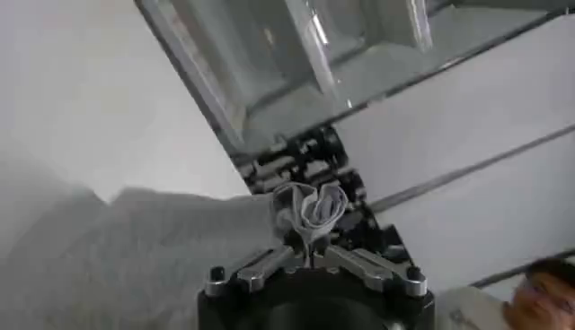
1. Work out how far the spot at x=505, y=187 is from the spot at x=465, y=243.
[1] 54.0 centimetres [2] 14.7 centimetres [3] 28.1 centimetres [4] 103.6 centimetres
1
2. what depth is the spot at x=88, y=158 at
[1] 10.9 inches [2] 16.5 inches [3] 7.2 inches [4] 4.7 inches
1
